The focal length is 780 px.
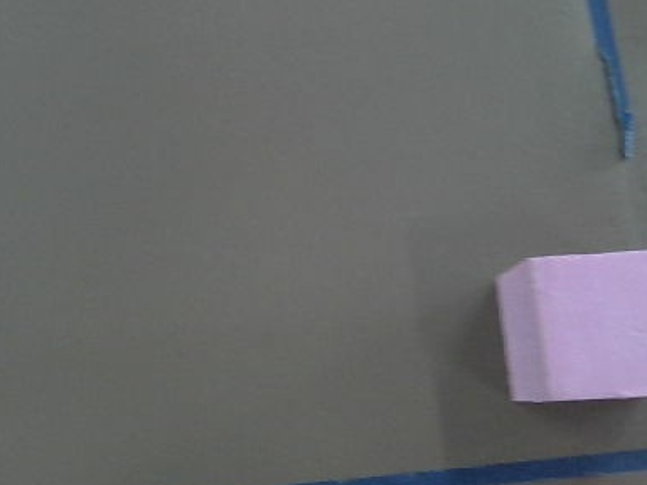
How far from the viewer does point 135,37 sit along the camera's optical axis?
412mm

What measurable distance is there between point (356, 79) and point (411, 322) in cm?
12.8

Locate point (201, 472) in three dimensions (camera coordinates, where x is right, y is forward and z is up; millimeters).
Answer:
(-59, 368, -111)

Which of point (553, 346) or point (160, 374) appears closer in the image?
point (553, 346)

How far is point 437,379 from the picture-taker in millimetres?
382

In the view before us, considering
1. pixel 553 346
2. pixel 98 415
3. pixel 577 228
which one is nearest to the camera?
pixel 553 346

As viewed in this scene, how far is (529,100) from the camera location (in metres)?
0.413

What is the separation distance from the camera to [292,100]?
408 millimetres

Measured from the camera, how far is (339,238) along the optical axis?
0.395m

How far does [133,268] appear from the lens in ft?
1.271

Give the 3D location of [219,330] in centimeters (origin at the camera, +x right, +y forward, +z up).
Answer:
(-5.1, 38.3, -4.4)

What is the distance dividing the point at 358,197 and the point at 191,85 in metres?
0.105

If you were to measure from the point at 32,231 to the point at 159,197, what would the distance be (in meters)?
0.067

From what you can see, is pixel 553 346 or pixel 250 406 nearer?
pixel 553 346

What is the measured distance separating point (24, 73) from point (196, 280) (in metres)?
0.144

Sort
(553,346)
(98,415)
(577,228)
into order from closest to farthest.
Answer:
(553,346)
(98,415)
(577,228)

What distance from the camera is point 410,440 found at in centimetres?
37.6

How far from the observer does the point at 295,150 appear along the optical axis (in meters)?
0.403

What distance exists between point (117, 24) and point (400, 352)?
22.6 centimetres

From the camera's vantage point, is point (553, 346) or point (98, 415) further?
point (98, 415)

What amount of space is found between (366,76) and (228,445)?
20.0cm

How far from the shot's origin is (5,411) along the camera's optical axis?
1.215ft

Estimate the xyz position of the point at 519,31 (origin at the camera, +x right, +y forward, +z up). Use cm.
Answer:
(10.1, 42.0, 10.9)
